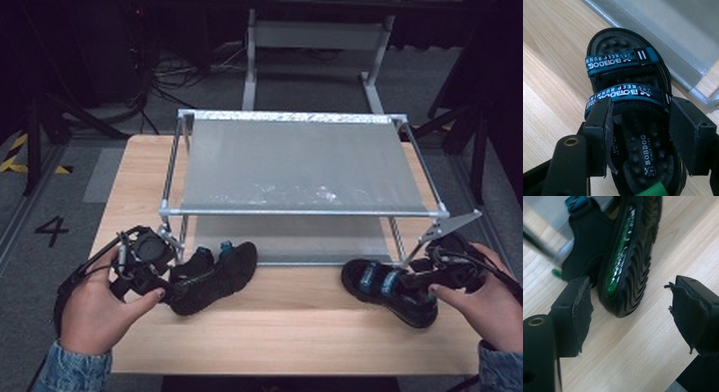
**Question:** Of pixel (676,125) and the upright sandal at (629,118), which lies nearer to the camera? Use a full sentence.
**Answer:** In this photo, of pixel (676,125) and the upright sandal at (629,118), the one closer to the camera is pixel (676,125).

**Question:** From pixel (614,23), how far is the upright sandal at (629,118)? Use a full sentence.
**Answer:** Pixel (614,23) and the upright sandal at (629,118) sit about 0.126 metres from each other.

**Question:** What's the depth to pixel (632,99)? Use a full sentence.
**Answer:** Seen from the camera, pixel (632,99) lies at a depth of 0.124 metres.

